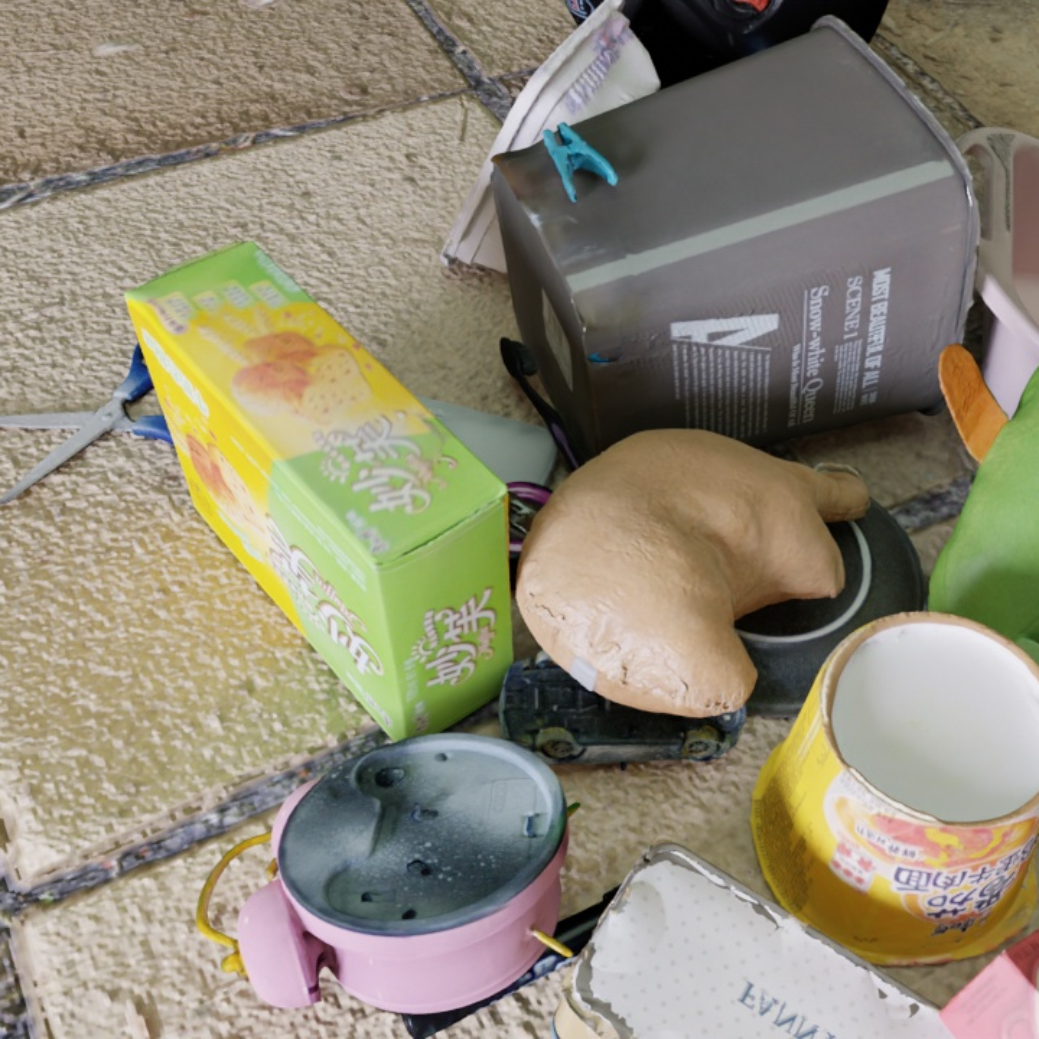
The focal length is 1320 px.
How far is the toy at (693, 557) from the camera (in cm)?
66.5
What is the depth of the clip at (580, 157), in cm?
68.1
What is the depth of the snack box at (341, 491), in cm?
63.6
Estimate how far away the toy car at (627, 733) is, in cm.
64.6
